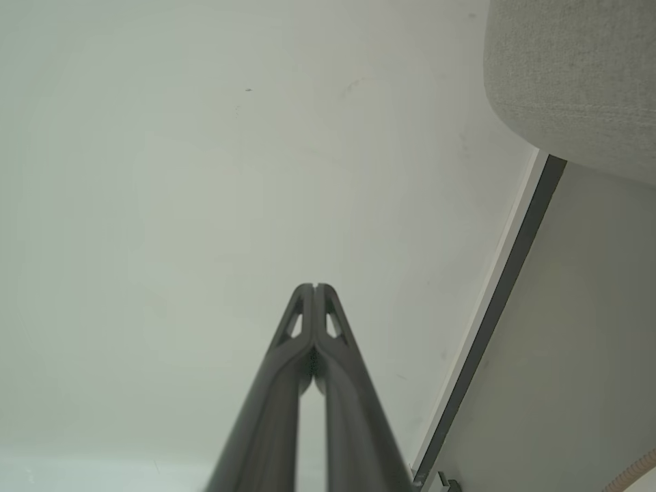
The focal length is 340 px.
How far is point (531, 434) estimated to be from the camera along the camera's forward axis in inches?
24.27

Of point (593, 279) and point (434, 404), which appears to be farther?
point (434, 404)

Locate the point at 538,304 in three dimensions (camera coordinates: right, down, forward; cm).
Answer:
(39.7, 11.1, 63.3)

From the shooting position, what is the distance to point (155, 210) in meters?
0.571

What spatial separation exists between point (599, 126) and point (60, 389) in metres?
1.022

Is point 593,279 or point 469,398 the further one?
point 469,398

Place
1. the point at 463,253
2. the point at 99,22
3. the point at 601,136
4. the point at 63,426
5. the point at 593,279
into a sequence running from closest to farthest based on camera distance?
the point at 601,136, the point at 99,22, the point at 593,279, the point at 463,253, the point at 63,426

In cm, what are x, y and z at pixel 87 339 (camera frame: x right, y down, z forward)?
(-50.7, 19.9, 67.2)

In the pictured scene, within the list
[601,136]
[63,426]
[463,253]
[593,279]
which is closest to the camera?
[601,136]

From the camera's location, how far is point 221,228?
1.959 feet

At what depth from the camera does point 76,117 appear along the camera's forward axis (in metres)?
0.493

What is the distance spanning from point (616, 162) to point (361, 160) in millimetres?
378

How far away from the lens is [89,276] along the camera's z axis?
0.611 m

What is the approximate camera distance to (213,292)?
2.145 feet

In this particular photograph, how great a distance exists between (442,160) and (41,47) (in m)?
0.642

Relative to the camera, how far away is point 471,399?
810mm

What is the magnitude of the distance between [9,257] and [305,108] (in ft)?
1.987

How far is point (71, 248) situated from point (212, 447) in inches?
23.74

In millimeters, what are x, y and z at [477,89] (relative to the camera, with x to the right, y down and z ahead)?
(239, -251, 534)

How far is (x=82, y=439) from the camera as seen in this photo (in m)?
0.797

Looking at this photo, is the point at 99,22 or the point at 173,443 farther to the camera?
the point at 173,443

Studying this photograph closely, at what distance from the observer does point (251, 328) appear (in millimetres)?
699

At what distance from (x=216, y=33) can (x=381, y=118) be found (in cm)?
27.8
